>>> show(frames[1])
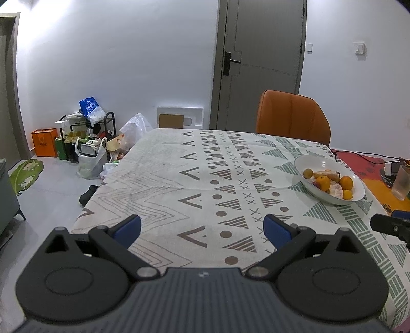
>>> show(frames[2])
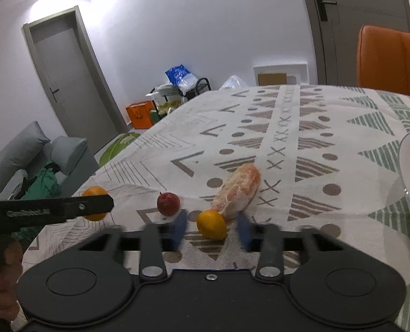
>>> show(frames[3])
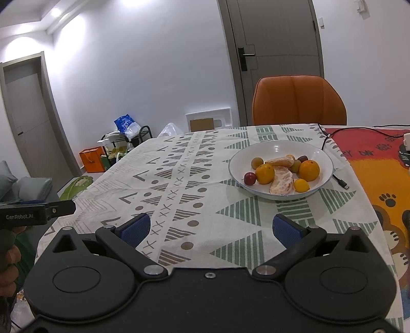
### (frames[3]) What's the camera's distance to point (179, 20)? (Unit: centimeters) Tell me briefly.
Roughly 141.0 cm from the viewpoint.

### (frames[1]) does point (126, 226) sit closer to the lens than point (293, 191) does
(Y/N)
Y

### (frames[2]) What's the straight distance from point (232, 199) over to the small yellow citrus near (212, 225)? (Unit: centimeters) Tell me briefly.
My estimate is 3.0 cm.

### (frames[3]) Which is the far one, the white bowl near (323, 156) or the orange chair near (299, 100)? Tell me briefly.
Farther: the orange chair

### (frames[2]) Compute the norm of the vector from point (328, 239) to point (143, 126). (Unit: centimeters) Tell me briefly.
I'd say 257.1 cm.

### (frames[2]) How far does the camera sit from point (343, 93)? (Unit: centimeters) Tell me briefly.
30.1 cm or so.

